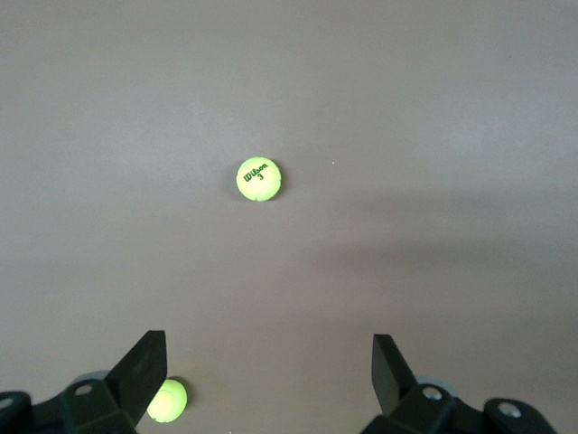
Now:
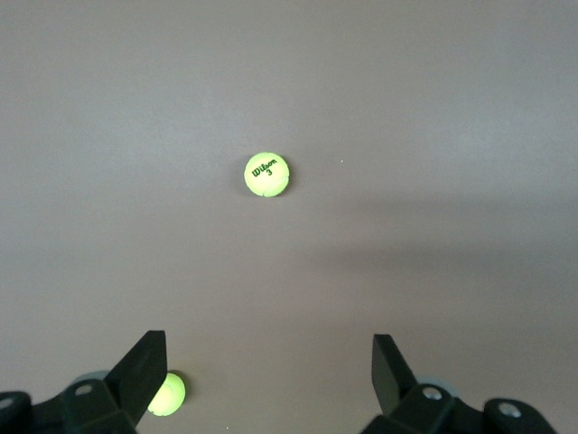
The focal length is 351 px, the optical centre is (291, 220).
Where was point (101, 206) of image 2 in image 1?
[97, 216]
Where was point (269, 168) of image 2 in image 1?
[260, 173]
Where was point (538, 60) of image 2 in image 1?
[525, 54]
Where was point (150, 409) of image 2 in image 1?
[151, 414]
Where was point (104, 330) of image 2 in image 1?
[104, 339]
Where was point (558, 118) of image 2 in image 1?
[547, 112]
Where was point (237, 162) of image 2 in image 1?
[229, 168]
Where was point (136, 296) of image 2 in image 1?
[135, 304]
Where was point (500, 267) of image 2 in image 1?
[496, 262]
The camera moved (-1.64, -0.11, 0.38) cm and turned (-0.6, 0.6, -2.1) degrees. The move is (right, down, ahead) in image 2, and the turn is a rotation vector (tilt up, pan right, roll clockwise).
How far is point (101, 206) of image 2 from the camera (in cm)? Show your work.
Same point in image 1: (97, 216)
Lens distortion: small
Without the rotation = (97, 216) rotated by (0.6, -0.6, 2.1) degrees = (92, 205)
Parallax in x = 92 - 101 = -9 px, too small to triangulate
Depth by eye ~ 59.2 cm
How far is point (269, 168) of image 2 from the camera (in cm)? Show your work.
Same point in image 1: (260, 173)
Lens distortion: small
Without the rotation = (260, 173) rotated by (0.6, -0.6, 2.1) degrees = (258, 168)
Parallax in x = 258 - 269 = -11 px
Pixels from centre = 258 - 291 = -33 px
Depth = (focal length * move right - pixels from centre * move ahead) / parallax = (351 * (-1.64) - (-33) * 0.38) / (-11) = (-575.64 - (-12.54)) / (-11) = -563.1 / (-11) = 51.2 cm
